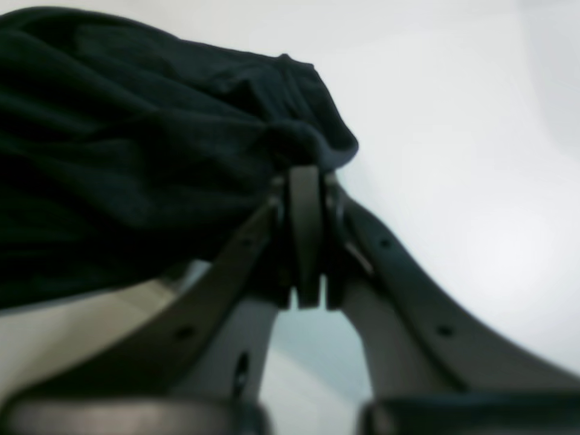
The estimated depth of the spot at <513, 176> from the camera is 22 centimetres.
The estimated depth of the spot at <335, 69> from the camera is 25 centimetres.
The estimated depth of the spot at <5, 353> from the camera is 19 centimetres.
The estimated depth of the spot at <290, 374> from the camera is 18 centimetres.
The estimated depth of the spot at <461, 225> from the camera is 21 centimetres.
